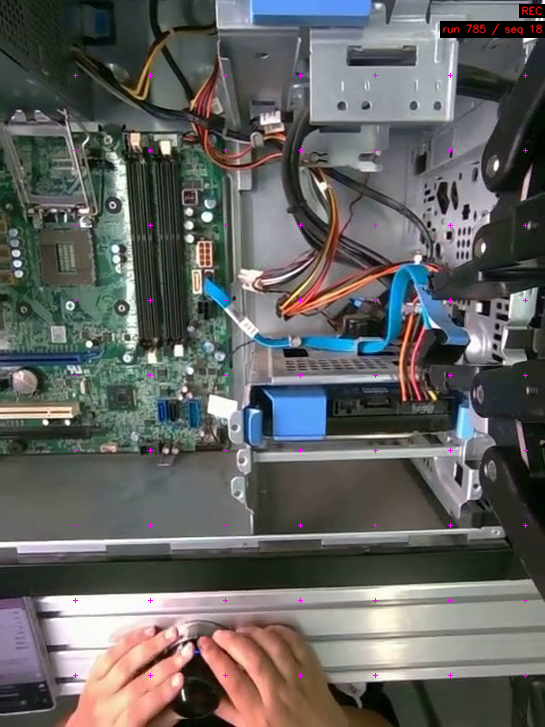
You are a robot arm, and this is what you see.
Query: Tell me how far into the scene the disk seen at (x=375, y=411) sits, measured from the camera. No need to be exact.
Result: Estimated at 23 cm.
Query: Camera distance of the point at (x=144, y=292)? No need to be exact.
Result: About 34 cm from the camera.
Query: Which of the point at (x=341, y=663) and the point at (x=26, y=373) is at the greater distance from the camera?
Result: That's the point at (x=341, y=663).
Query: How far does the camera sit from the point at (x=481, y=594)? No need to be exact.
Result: It's 45 cm away.
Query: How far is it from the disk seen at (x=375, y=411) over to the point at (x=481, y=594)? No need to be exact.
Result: It's about 34 cm.
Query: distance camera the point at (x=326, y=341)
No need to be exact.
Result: I'd say 30 cm.
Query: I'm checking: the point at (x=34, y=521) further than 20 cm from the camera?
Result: yes
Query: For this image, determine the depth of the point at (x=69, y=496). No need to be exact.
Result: 32 cm, roughly.
